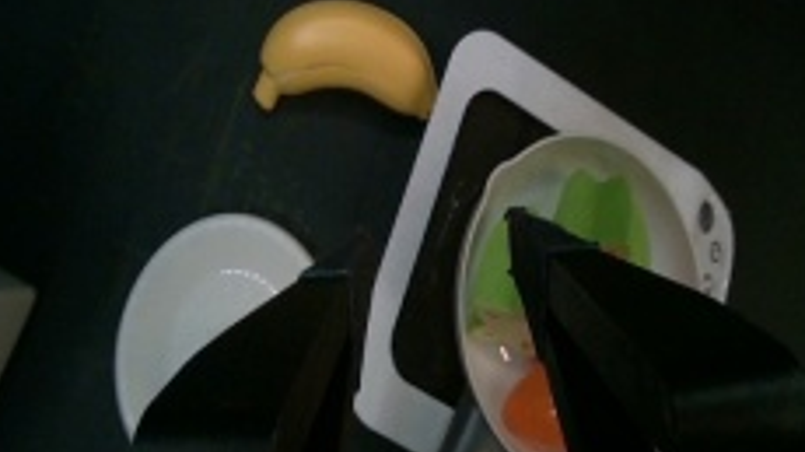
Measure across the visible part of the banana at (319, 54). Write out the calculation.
Actual size: about 8.1 cm
Endpoints: (259, 51), (427, 62)
Size in the image = sqrt((427 - 259)^2 + (62 - 51)^2) = 168 px
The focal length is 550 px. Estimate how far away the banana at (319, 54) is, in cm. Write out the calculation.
Distance = focal length * actual size / size in the image = 550 * 8.1 / 168 = 26.5 cm
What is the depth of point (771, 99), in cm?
32.8
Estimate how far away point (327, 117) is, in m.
0.283
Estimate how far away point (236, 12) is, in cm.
28.0
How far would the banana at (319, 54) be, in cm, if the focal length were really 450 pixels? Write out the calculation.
Distance = focal length * actual size / size in the image = 450 * 8.1 / 168 = 21.7 cm
